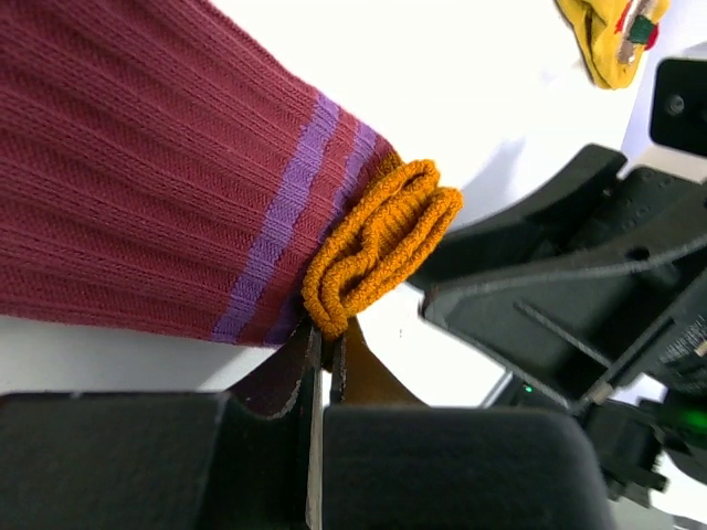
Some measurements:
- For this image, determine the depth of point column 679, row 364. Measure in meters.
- 0.208 m.
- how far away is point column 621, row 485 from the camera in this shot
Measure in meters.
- 0.391 m.
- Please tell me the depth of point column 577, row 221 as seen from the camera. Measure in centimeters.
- 20.1 cm.
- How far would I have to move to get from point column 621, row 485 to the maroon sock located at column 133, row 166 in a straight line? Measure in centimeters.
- 47.4 cm.
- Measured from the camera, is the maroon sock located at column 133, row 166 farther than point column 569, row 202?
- No.
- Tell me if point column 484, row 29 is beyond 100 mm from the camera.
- Yes.
